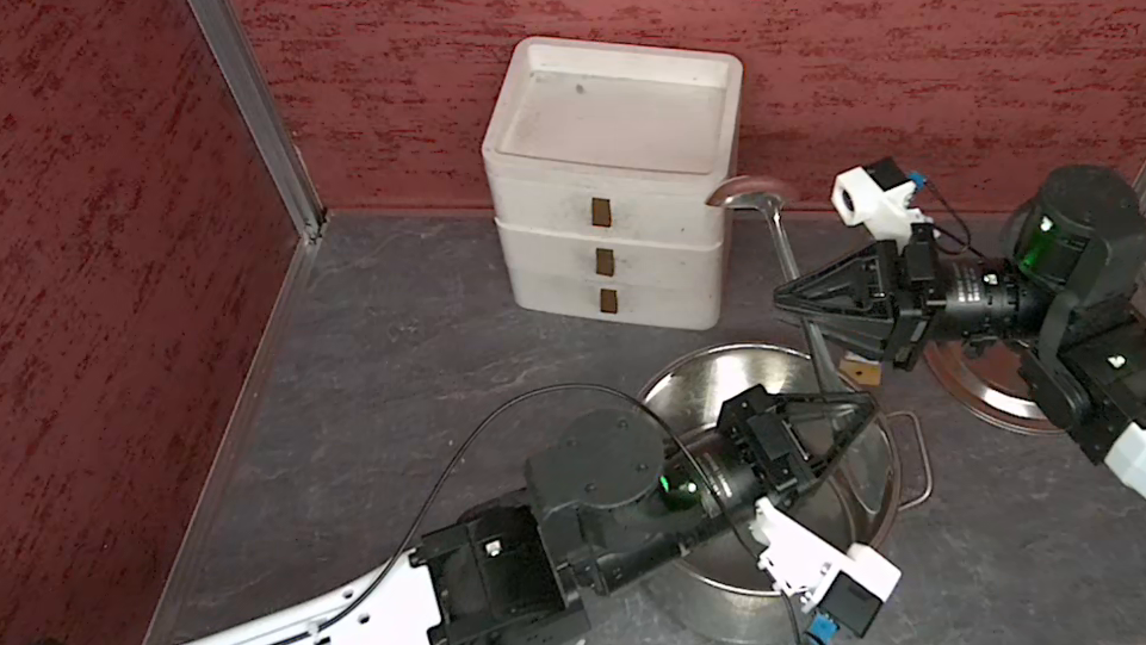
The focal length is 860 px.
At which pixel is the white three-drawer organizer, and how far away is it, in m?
(606, 165), 0.936 m
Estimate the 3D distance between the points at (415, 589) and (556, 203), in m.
0.56
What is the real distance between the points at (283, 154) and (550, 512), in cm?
92.7
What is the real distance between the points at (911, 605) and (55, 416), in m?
0.83
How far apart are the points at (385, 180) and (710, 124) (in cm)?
50.8
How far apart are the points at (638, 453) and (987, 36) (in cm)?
82.6
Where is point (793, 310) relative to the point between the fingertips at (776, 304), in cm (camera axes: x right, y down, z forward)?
1.0, 0.4, -1.3
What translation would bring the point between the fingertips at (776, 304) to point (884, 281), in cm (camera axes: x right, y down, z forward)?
6.9, -1.5, -2.0
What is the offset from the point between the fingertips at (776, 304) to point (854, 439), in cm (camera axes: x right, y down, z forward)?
4.3, 8.3, -5.2
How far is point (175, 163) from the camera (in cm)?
95.9
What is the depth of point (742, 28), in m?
1.04
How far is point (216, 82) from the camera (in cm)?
103.8
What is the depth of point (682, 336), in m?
1.10
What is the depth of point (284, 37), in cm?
104.8
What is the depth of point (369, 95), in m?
1.12
